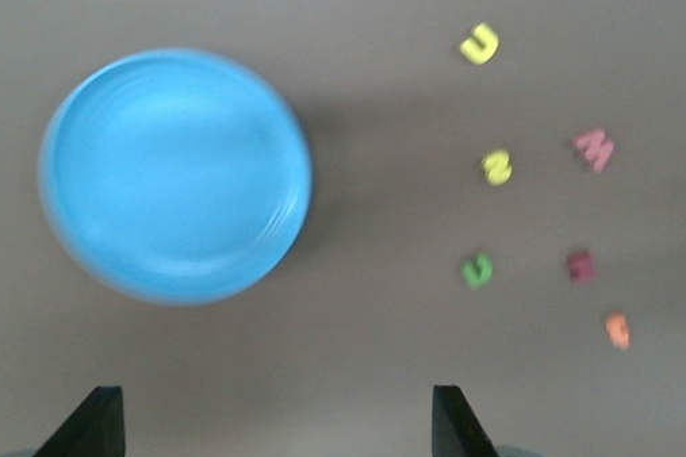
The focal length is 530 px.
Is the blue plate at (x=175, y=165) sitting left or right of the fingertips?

left

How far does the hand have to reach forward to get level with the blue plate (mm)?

about 257 mm

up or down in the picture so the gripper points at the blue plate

up

